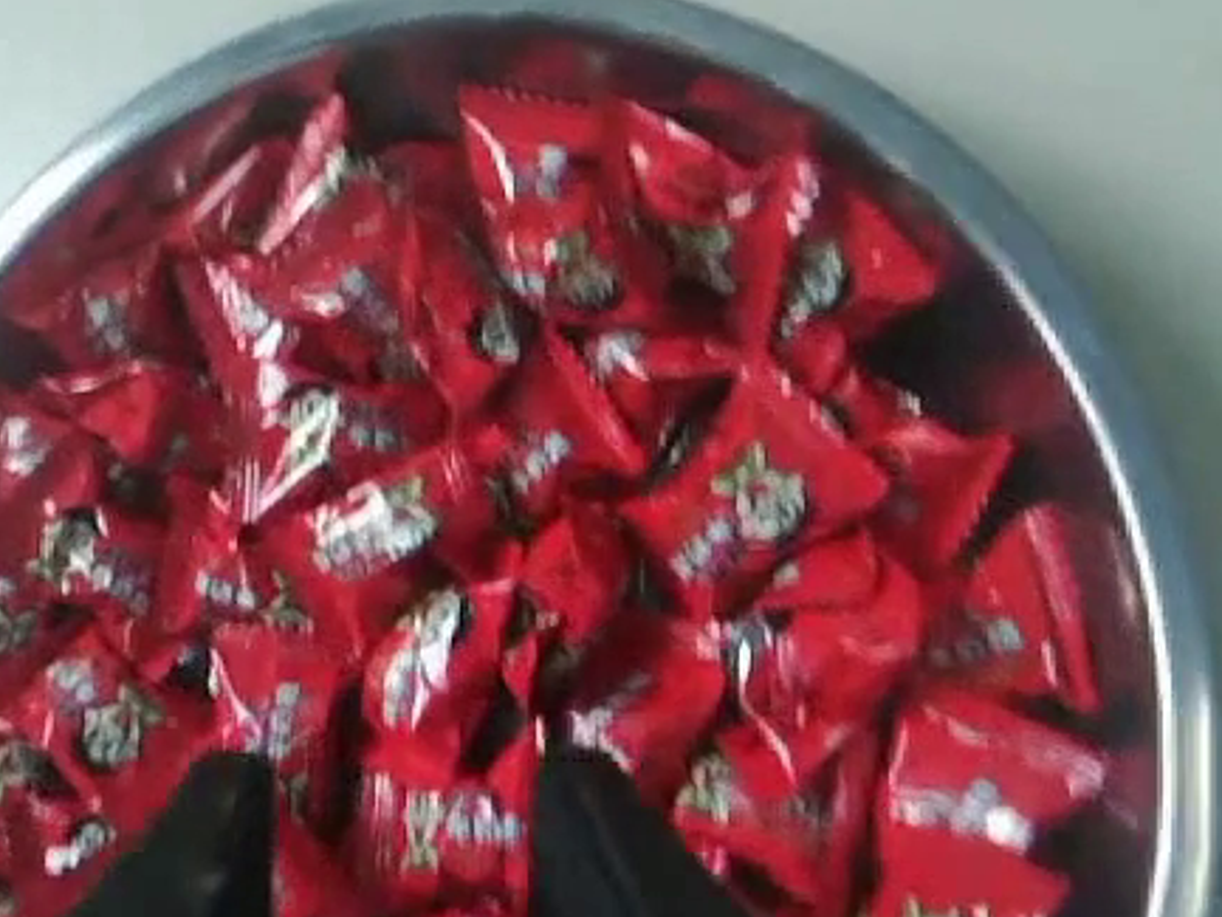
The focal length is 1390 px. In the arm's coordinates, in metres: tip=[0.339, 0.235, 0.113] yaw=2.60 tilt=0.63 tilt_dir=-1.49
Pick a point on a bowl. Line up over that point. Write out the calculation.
Bowl: at (1014, 354)
Going straight down, the gripper lands at: (667, 770)
Error right in the image: about 0.054 m
Error up in the image: about 0.063 m
Image right, in the arm's axes = (cos(yaw), sin(yaw)) = (cos(2.60), sin(2.60)) = (-0.857, 0.516)
Image up, in the arm's axes = (-sin(yaw), cos(yaw)) = (-0.516, -0.857)
Move = error right * image right + error up * image up = 0.054 * (-0.857, 0.516) + 0.063 * (-0.516, -0.857) = (-0.079, -0.026) m
New position = tip + move = (0.339, 0.235) + (-0.079, -0.026) = (0.260, 0.209) m
Distance to move = sqrt((-0.079)^2 + (-0.026)^2) = 0.083 m
Already lined up (within 0.02 m)? 0.083 >= 0.02, so no
